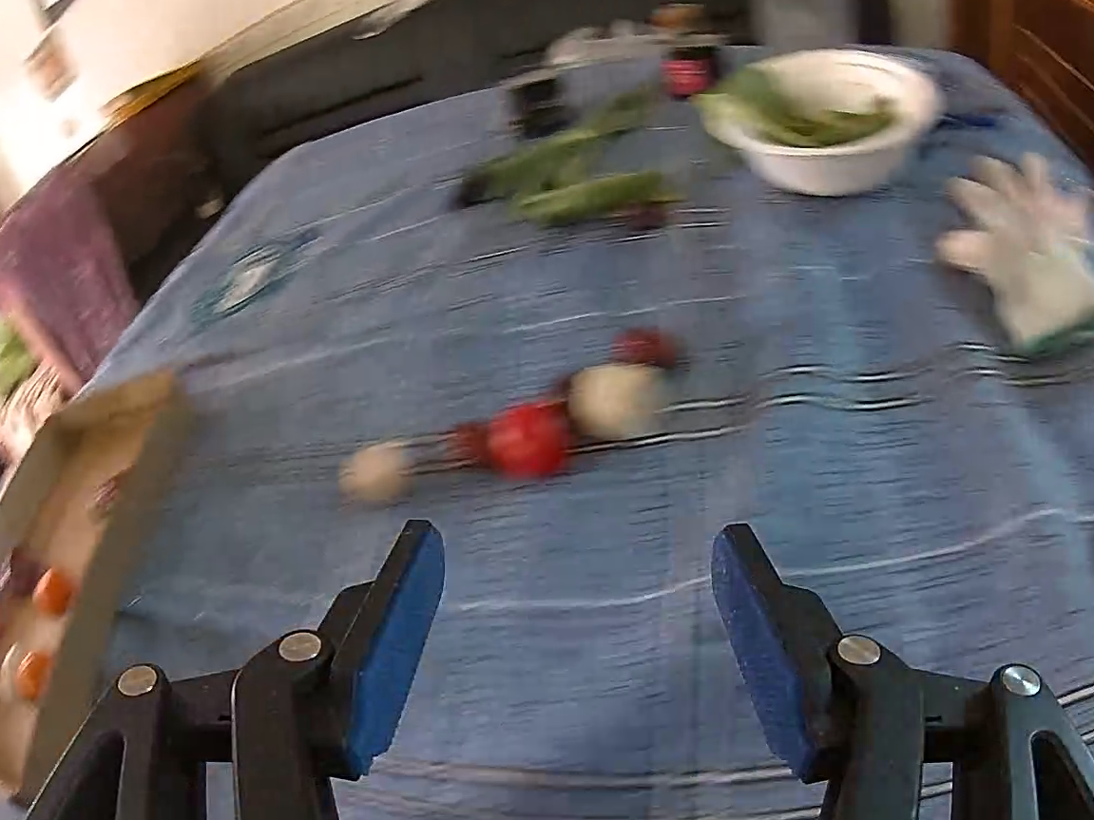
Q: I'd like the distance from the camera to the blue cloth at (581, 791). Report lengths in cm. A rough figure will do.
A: The camera depth at the blue cloth at (581, 791) is 15 cm.
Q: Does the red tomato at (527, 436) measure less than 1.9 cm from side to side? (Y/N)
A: N
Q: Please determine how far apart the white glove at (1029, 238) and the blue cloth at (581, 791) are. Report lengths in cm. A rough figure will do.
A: Going straight from the white glove at (1029, 238) to the blue cloth at (581, 791) covers 32 cm.
